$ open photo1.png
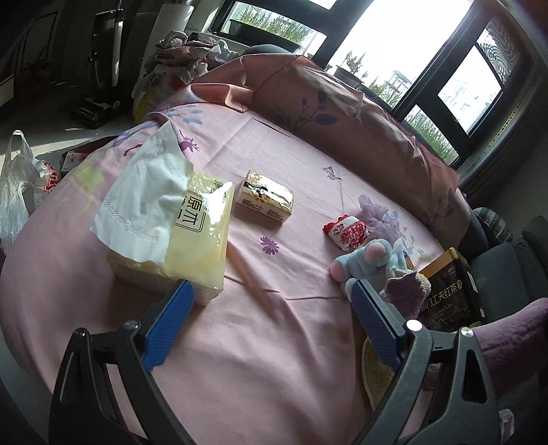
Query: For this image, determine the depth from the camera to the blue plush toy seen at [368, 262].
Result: ~8.9 inches
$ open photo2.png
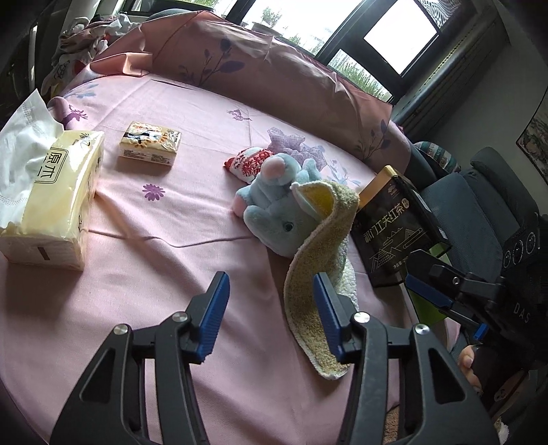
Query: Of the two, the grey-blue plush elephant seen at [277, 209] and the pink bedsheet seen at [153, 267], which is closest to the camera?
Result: the pink bedsheet
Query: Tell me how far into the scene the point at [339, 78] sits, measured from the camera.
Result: ~22.4 inches
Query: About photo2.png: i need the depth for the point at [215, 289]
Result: ~3.9 inches
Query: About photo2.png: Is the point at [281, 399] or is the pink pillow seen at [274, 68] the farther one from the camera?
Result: the pink pillow seen at [274, 68]
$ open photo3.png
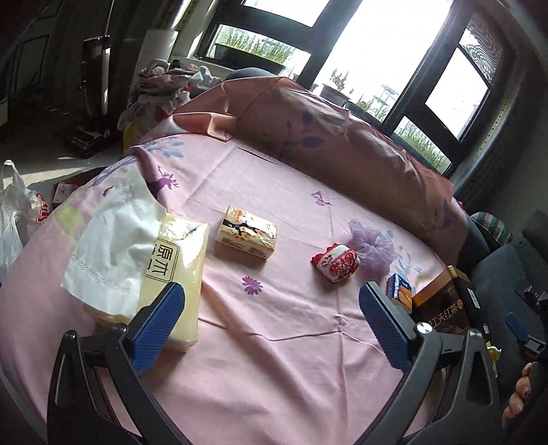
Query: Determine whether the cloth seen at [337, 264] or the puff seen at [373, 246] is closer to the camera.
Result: the cloth
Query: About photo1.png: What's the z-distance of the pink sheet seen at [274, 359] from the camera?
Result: ~6.5 inches
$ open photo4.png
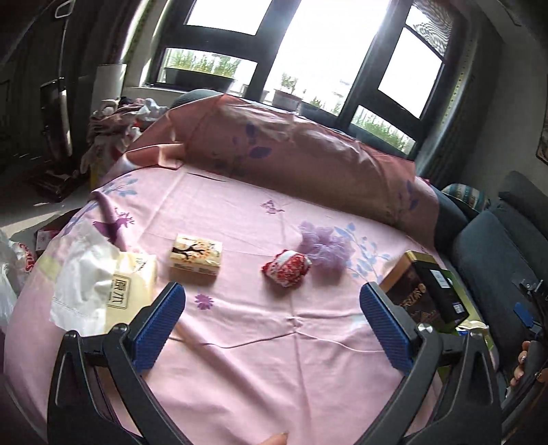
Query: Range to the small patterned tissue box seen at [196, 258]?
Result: ~10.7 inches
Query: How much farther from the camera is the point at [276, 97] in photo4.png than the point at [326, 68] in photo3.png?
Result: 7.2 inches
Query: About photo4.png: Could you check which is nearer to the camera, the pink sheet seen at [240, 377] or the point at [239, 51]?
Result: the pink sheet seen at [240, 377]
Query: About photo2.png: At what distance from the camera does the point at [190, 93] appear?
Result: ~14.3 inches
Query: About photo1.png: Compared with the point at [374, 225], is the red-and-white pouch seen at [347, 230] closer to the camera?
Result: yes
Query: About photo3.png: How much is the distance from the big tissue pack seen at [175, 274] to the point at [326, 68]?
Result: ~52.7 inches
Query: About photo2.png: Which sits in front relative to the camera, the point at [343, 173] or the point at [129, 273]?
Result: the point at [129, 273]
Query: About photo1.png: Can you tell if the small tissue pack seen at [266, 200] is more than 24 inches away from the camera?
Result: no
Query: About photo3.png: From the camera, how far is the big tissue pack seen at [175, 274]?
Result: ~5.8 inches
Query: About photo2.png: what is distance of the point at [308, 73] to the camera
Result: ~19.7 inches
